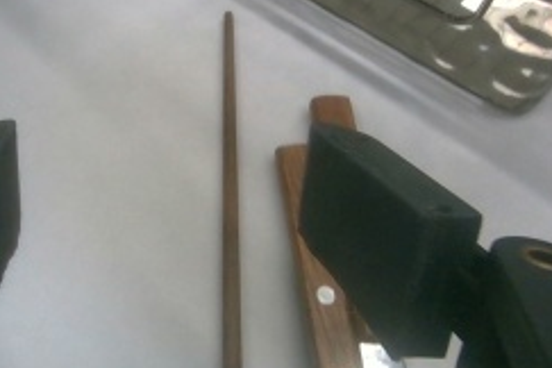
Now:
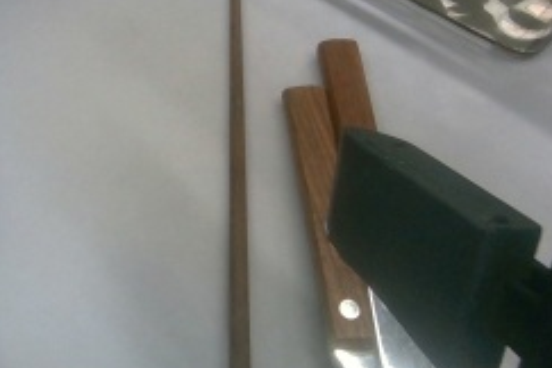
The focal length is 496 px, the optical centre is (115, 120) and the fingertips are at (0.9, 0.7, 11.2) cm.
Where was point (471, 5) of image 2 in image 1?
[461, 61]
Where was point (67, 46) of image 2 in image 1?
[61, 96]
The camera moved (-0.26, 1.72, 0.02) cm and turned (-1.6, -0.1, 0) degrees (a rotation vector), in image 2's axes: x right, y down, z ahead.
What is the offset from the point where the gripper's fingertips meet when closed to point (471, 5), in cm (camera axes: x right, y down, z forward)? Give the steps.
Same point in image 1: (461, 61)
Lens distortion: small
Corrected for the turn = (461, 61) rotated by (1.6, 0.1, 0) degrees = (464, 47)
Disparity in y = 47 - 5 = 42 px
Pixels from centre = 47 - 120 = -73 px
Depth = (focal length * move down - pixels from centre * move ahead) / disparity = (496 * 1.72 - (-73) * 0.02) / 42 = (853.12 - (-1.46)) / 42 = 854.58 / 42 = 20.3 cm
Right of the camera ≈ 14.7 cm
Down from the camera ≈ -4.8 cm
From the fingertips = (right, down, depth) - fingertips = (14.7, -4.8, 20.3) - (0.9, 0.7, 11.2) = (13.8, -5.5, 9.1) cm
Between the fingers? no
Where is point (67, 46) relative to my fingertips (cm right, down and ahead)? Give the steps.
Same point in image 1: (61, 96)
Lens distortion: small
Corrected for the turn = (61, 96) rotated by (1.6, 0.1, 0) degrees = (62, 82)
Disparity in y = 82 - 46 = 36 px
Pixels from centre = 82 - 120 = -38 px
Depth = (focal length * move down - pixels from centre * move ahead) / disparity = (496 * 1.72 - (-38) * 0.02) / 36 = (853.12 - (-0.76)) / 36 = 853.88 / 36 = 23.7 cm
Right of the camera = (x - centre x) * depth / focal length = (67 - 115) * 23.7 / 496 = -2.3 cm
Down from the camera = (y - centre y) * depth / focal length = (46 - 120) * 23.7 / 496 = -3.5 cm
From the fingertips = (right, down, depth) - fingertips = (-2.3, -3.5, 23.7) - (0.9, 0.7, 11.2) = (-3.2, -4.2, 12.5) cm
Between the fingers? no
